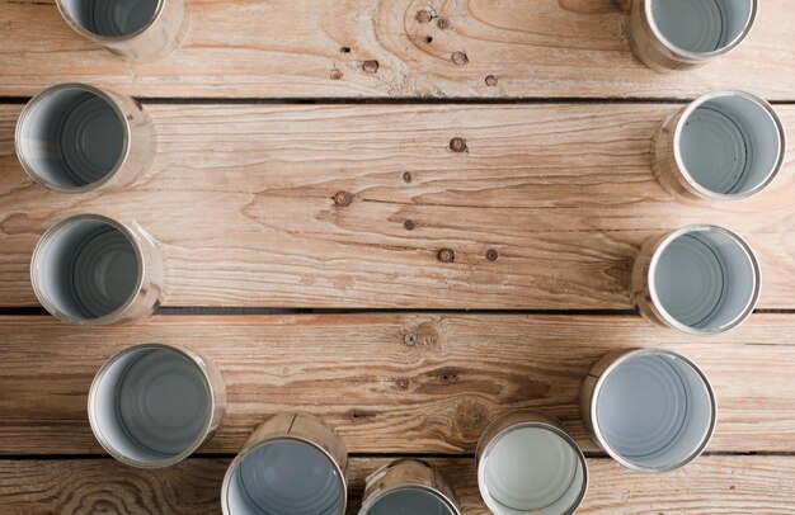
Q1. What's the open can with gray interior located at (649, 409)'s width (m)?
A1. 0.082 m

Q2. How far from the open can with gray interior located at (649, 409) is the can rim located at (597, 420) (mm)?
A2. 48 mm

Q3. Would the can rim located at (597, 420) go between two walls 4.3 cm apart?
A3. no

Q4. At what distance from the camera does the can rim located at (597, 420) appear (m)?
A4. 0.770 m

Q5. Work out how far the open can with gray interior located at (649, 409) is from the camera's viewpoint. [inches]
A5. 31.3 in

